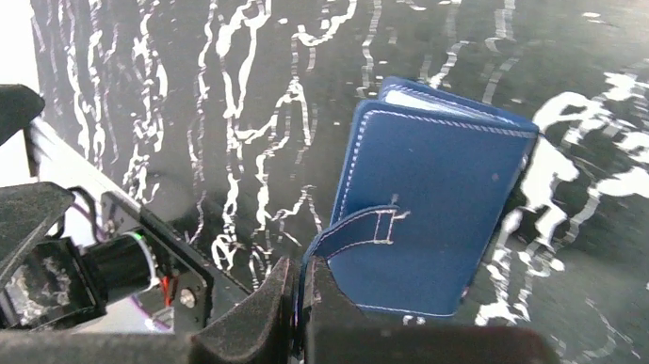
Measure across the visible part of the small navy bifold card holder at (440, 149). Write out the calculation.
Real span ≈ 11.4 cm
Edges: (380, 311), (456, 96)
Apparent span = sqrt((456 - 380)^2 + (311 - 96)^2) = 228 px
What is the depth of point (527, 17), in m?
0.17
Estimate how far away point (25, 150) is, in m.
0.59
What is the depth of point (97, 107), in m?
0.43
